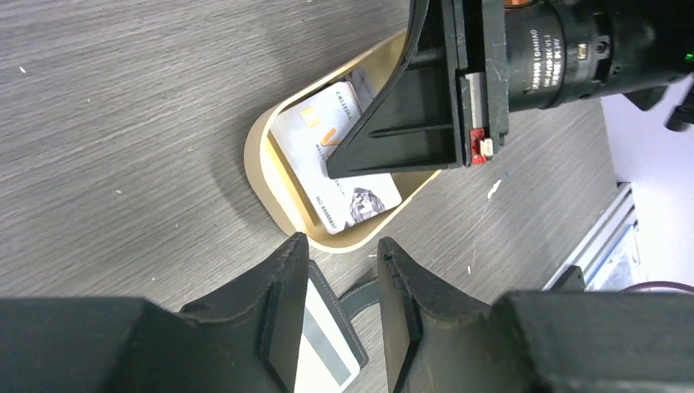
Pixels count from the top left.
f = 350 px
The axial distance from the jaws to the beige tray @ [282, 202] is 2 in.
